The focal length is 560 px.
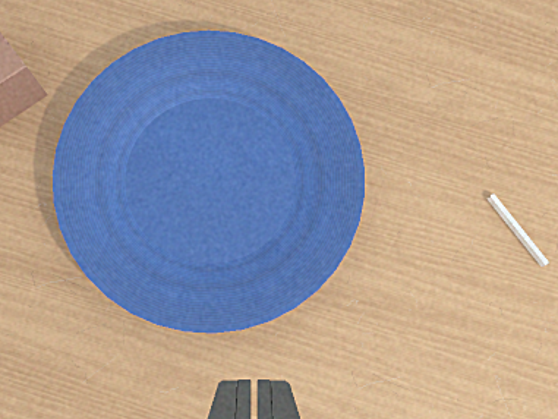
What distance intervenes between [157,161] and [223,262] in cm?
7.4

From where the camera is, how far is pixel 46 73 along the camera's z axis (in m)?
0.35

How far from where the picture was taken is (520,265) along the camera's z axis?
0.36m

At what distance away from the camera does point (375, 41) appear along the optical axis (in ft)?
1.24

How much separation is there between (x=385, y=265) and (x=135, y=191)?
6.26 inches

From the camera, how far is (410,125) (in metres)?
0.37

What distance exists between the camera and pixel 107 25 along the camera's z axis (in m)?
0.36

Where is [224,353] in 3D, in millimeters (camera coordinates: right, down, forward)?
(-32, 84, 329)

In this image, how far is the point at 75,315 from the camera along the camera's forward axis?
32.4 centimetres

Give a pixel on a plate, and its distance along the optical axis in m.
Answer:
[208,182], 0.343 m

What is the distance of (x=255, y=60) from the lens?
351 millimetres

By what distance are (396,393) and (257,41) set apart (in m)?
0.23

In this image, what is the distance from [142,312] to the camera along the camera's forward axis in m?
0.31

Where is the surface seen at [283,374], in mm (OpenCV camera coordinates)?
(2, 95, 331)

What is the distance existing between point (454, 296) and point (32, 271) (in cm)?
25.3
